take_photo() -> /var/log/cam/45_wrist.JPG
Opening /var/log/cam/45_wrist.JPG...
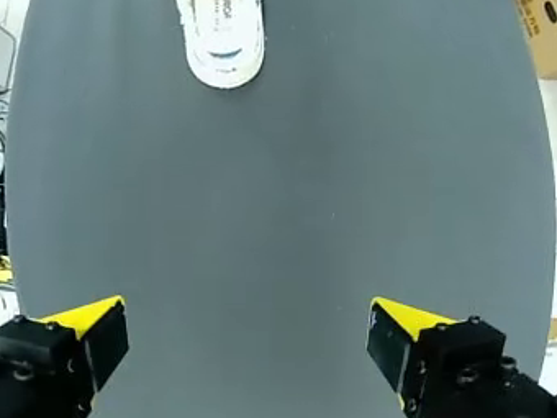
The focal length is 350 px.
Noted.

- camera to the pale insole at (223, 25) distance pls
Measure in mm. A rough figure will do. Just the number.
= 302
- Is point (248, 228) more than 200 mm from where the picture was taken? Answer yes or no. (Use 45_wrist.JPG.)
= Yes
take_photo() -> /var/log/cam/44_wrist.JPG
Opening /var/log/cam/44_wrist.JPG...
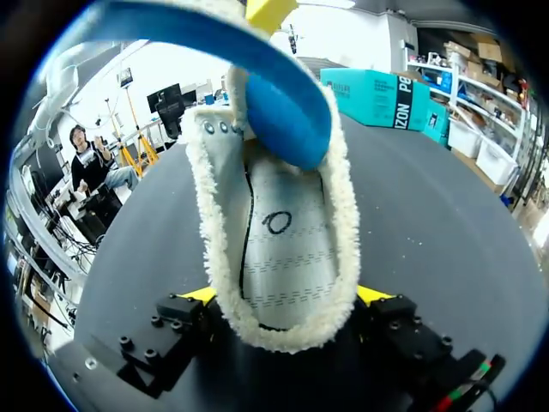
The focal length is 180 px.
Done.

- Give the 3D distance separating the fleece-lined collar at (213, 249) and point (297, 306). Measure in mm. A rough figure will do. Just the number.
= 46
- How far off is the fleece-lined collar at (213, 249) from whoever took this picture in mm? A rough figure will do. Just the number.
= 72
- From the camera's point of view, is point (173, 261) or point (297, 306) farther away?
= point (173, 261)
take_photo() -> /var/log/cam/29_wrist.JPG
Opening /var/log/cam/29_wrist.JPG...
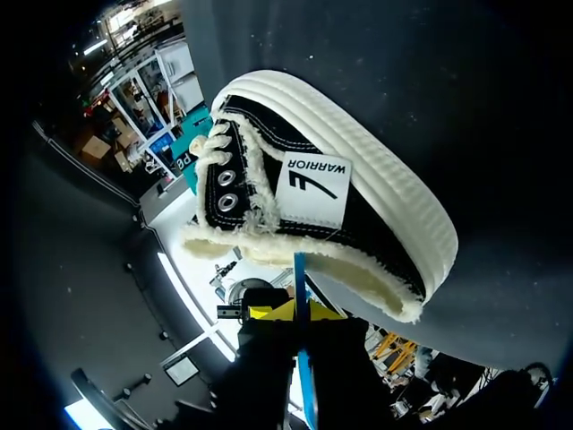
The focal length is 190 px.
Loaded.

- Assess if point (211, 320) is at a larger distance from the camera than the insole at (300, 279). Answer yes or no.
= Yes
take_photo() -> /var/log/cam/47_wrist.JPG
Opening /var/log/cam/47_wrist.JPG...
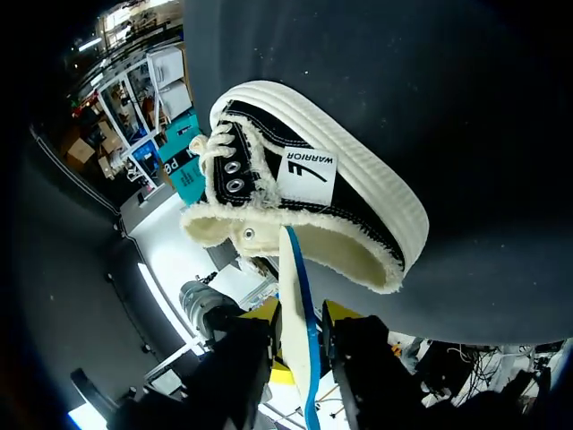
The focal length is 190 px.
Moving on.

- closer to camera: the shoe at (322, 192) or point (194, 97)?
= shoe at (322, 192)
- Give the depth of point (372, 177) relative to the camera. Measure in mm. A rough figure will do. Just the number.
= 109
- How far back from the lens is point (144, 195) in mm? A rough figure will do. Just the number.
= 2222
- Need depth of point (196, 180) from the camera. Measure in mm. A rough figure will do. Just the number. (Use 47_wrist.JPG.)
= 401
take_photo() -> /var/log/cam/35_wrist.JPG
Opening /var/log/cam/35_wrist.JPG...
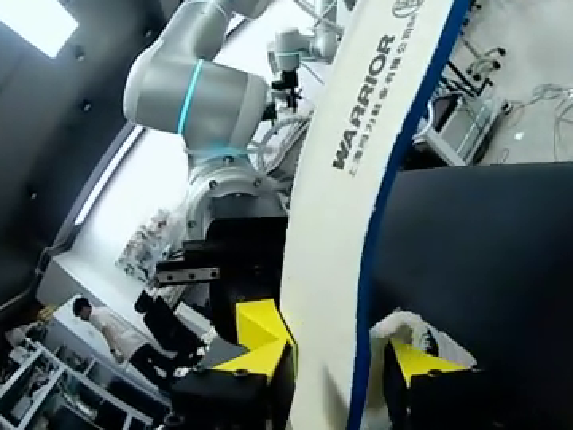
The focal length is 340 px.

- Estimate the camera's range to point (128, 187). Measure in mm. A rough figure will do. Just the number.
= 4324
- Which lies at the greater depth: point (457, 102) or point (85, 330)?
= point (85, 330)
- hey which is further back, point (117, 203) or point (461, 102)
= point (117, 203)
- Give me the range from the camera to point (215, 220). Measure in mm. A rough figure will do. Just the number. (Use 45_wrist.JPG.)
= 326
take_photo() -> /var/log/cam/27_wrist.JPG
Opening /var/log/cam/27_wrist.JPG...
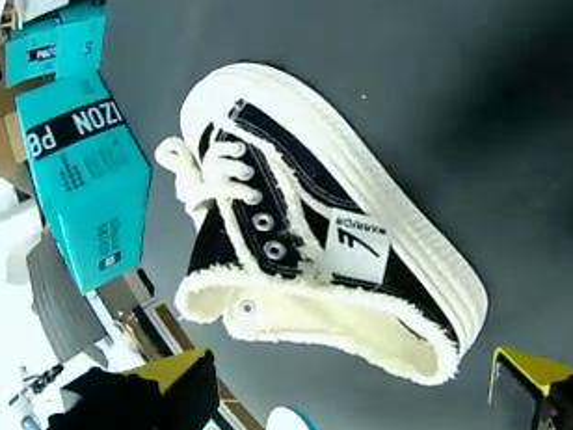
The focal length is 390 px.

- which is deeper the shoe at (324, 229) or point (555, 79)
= shoe at (324, 229)
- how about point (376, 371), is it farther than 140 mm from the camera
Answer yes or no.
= Yes
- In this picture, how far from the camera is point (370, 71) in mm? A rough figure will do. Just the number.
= 209
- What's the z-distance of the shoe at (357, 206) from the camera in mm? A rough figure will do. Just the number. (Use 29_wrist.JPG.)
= 86
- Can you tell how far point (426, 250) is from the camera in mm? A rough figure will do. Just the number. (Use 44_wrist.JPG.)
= 120
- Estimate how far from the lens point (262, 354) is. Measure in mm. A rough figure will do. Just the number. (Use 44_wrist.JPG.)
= 82
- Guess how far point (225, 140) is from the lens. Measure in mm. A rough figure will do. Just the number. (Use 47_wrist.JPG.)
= 132
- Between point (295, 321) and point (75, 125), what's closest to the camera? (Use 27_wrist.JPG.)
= point (295, 321)
